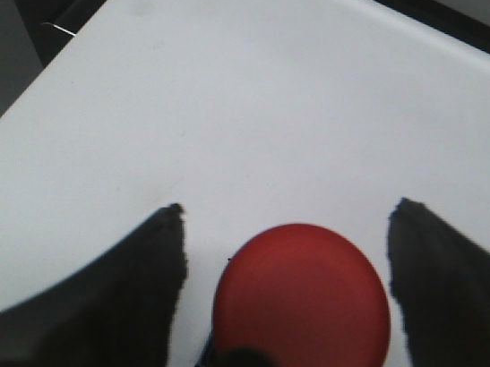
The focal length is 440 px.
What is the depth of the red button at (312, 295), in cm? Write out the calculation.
Physical size ≈ 3.8 cm
Endpoints: (216, 295), (385, 295)
Size in the image = 385 - 216 = 169 px
Distance from the camera = focal length * physical size / size in the image = 440 * 3.8 / 169 = 9.9 cm
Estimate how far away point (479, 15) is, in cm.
24.6
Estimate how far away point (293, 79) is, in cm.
21.3
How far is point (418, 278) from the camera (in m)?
0.10
